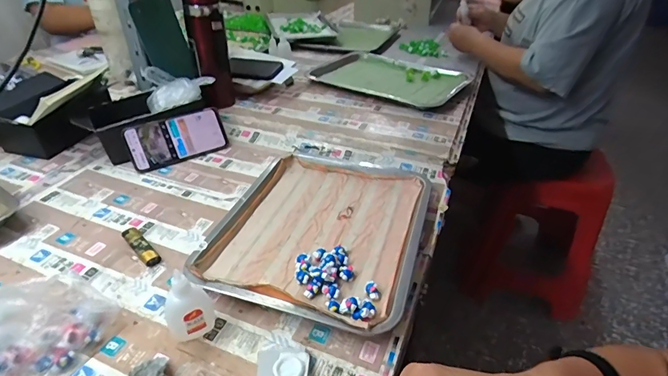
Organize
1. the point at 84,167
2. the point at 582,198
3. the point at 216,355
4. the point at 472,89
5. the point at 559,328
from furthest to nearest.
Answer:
the point at 559,328, the point at 582,198, the point at 472,89, the point at 84,167, the point at 216,355

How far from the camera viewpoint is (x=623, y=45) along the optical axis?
2.824 feet

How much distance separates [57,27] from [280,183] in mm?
1001

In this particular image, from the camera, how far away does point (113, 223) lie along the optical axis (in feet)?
1.840

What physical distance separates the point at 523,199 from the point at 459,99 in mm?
427

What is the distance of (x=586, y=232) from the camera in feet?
3.610

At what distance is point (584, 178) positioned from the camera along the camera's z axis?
0.987 m

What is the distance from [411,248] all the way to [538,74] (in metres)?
0.530

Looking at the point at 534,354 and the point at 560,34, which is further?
the point at 534,354

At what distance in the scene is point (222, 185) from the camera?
633 mm

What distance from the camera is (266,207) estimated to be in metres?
0.591

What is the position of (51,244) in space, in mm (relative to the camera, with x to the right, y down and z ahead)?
(-375, 76, 524)

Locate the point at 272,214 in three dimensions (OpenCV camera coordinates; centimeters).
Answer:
(-9.1, 3.9, 58.1)

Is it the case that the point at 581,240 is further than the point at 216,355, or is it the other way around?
the point at 581,240

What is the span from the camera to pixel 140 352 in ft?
1.316

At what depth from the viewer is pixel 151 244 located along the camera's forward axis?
0.528 metres

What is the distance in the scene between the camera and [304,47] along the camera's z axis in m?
1.081

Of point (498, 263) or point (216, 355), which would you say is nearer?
point (216, 355)

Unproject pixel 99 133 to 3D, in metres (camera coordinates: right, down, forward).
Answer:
(-0.383, -0.089, 0.642)

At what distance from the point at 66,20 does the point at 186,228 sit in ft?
3.218

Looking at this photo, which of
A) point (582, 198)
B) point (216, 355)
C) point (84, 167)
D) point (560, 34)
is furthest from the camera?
point (582, 198)

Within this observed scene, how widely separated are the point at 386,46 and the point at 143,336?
885 millimetres

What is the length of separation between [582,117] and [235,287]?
867mm
